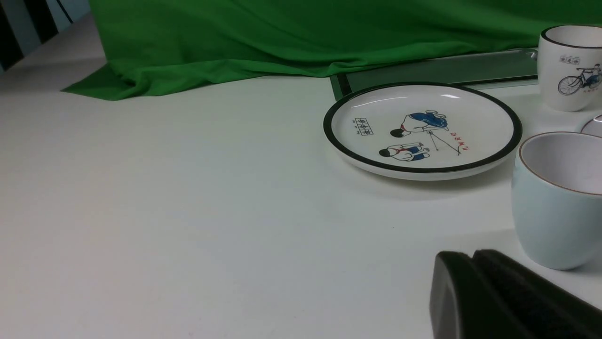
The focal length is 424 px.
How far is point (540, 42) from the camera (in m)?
0.45
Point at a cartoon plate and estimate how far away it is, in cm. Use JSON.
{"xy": [424, 130], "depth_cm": 44.3}
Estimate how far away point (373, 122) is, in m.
0.46
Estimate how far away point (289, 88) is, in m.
0.58
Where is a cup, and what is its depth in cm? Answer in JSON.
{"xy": [555, 198], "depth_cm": 25.0}
